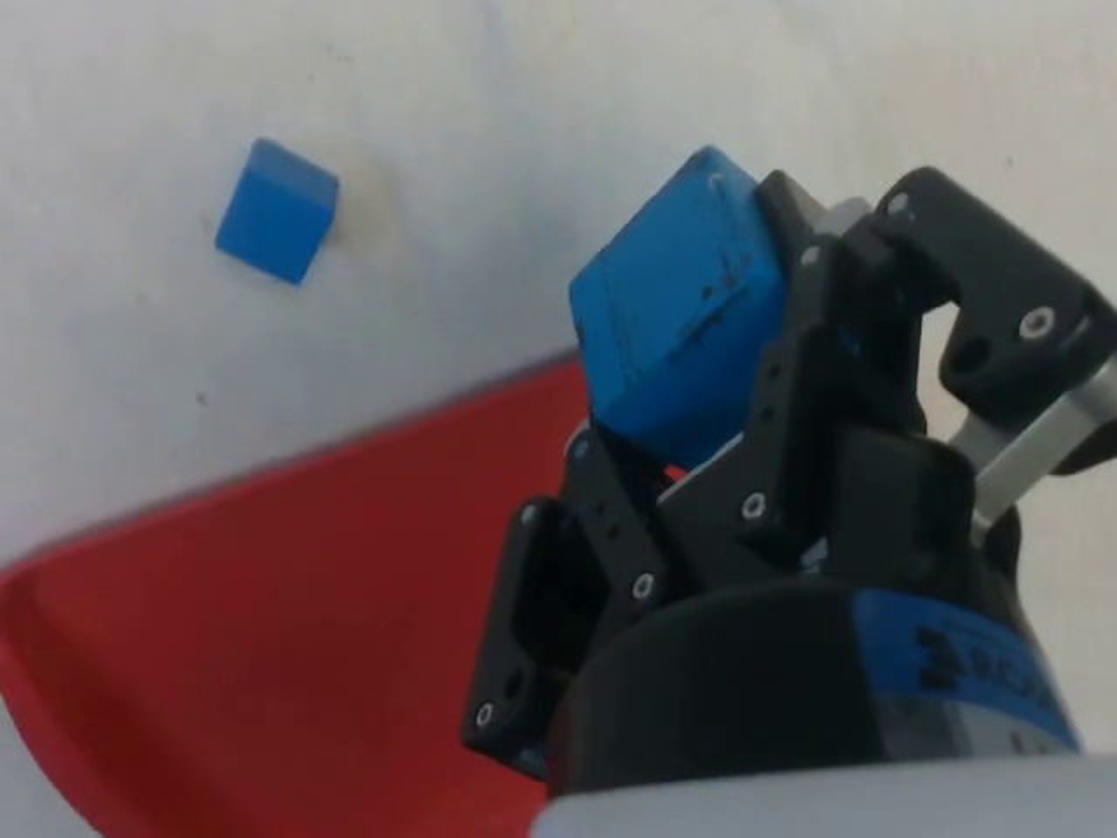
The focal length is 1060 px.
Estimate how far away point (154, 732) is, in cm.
46.9
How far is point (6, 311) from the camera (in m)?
0.360
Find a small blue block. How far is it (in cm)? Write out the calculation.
Location: (281, 210)
Endpoints: (252, 263), (305, 159)
Apparent size = √((305 − 252)² + (263 − 159)²) = 117 px
Real size ≈ 3.8 cm
Distance = focal length × real size ÷ apparent size = 1060 × 3.8 ÷ 117 = 34.4 cm
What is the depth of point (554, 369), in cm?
39.3
